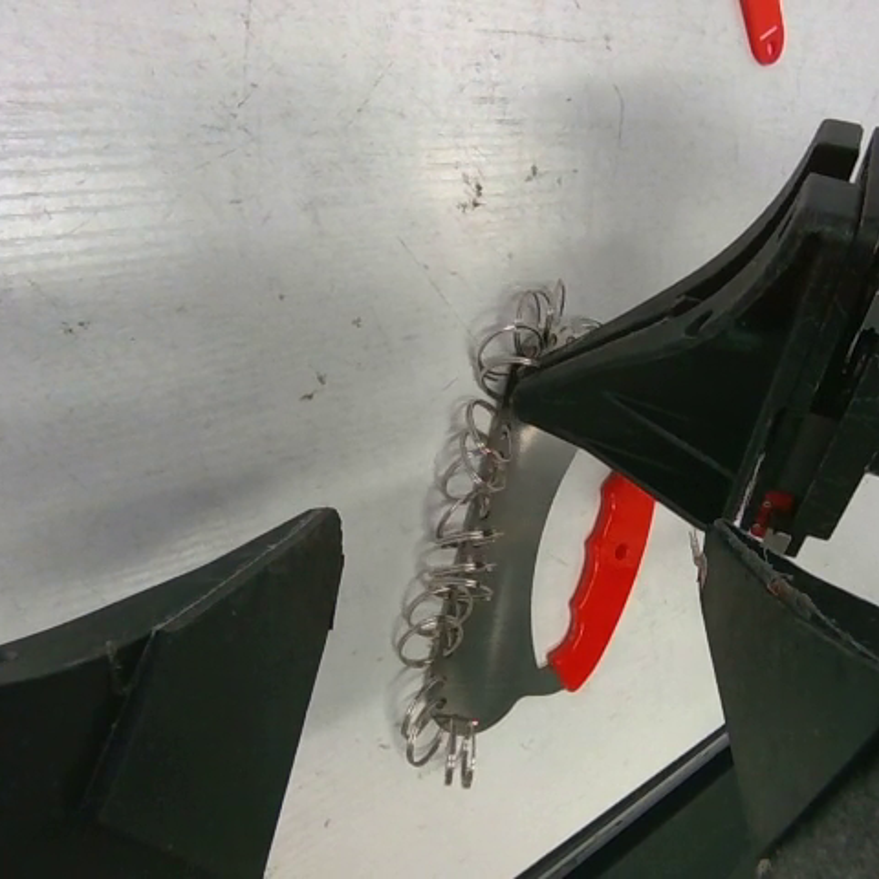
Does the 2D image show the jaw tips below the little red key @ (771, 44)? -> Yes.
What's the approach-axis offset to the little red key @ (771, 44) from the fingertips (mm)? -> 246 millimeters ahead.
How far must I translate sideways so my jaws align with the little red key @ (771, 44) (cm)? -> That's 9.9 centimeters to the right.
